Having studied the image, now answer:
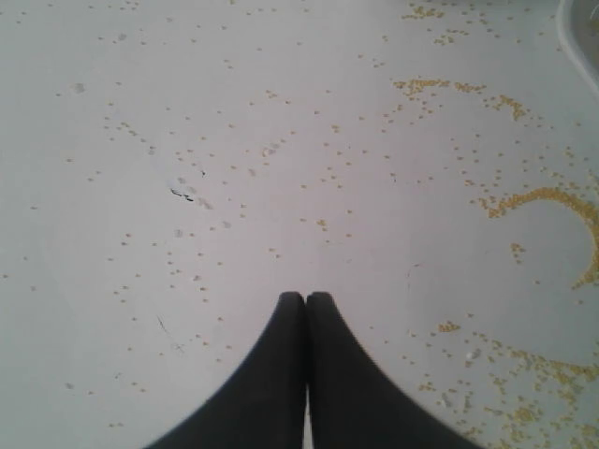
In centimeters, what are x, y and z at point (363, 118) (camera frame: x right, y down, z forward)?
(3.5, -4.6, 24.5)

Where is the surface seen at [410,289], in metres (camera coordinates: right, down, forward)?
(0.057, 0.043, 0.234)

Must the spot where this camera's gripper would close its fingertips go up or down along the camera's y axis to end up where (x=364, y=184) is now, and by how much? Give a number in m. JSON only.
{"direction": "up", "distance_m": 0.042}

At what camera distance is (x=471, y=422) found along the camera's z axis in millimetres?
225

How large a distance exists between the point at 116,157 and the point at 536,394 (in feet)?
0.813

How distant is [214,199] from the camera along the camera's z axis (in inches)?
9.82

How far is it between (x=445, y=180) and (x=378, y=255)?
0.052 meters

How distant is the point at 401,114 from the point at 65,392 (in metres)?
0.232

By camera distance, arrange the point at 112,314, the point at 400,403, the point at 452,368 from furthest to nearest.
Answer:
the point at 112,314 → the point at 452,368 → the point at 400,403

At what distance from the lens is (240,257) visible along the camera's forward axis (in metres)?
0.245

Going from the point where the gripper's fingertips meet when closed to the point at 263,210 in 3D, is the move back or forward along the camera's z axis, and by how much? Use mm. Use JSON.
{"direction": "forward", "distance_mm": 127}

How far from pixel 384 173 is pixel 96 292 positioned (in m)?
0.167

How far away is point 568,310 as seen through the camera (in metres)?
0.225

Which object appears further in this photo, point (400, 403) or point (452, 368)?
point (452, 368)

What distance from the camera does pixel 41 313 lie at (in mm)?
254

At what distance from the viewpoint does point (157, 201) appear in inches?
9.95

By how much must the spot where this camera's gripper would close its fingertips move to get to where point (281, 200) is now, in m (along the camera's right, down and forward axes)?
(-0.011, -0.034, 0.126)

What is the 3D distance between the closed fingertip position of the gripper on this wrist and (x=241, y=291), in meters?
0.128

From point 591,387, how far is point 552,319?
36 millimetres

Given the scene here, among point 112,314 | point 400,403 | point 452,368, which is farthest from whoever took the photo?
point 112,314

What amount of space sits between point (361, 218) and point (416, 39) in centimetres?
10.0

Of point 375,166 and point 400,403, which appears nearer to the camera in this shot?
point 400,403

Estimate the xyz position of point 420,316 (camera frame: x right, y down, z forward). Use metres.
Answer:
(0.061, 0.057, 0.232)

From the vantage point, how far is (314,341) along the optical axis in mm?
90

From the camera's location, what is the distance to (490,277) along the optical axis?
0.756ft

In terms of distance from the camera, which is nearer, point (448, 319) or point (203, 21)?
point (448, 319)

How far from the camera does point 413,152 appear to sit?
9.48 inches
